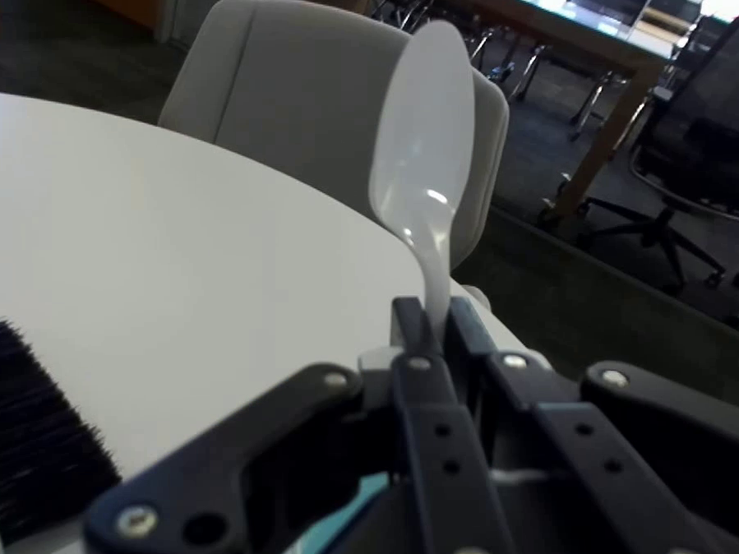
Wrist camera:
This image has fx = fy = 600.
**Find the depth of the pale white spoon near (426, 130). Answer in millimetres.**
176mm

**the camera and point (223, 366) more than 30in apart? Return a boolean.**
false

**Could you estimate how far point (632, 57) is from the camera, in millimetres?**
2565mm

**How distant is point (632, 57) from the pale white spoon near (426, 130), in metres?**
2.748m

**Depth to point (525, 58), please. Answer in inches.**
194.1in

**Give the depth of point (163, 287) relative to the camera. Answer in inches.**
18.1in

